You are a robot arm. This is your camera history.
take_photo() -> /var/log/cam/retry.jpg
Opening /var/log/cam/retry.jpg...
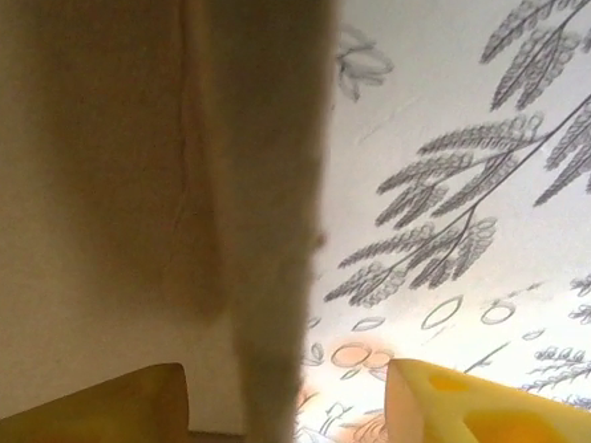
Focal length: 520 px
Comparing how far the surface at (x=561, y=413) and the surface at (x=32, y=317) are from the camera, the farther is the surface at (x=32, y=317).
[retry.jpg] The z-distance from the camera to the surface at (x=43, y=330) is eleven centimetres.
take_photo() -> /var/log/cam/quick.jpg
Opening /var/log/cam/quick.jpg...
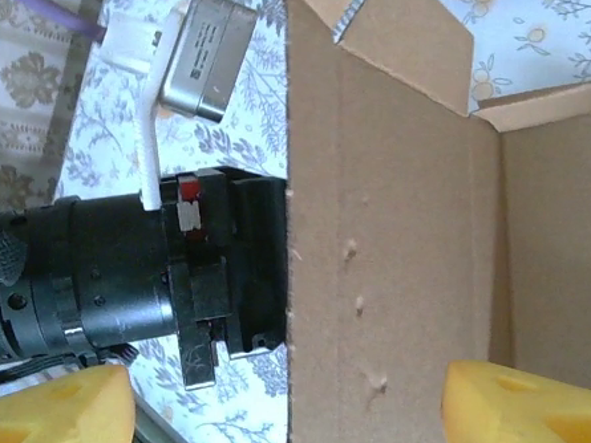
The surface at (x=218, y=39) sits seventeen centimetres from the camera.
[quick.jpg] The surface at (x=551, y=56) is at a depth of twenty-nine centimetres.
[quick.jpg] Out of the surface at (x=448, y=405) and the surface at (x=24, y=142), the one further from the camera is the surface at (x=24, y=142).
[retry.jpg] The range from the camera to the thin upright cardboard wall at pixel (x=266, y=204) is eight centimetres.
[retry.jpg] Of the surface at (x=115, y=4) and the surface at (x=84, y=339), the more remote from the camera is the surface at (x=84, y=339).
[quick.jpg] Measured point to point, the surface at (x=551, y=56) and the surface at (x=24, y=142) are fifty-eight centimetres apart.
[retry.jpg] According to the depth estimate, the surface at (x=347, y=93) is seven centimetres from the camera.
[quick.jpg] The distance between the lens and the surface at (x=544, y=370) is twenty-nine centimetres.
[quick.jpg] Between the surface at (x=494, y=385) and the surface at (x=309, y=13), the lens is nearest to the surface at (x=494, y=385).
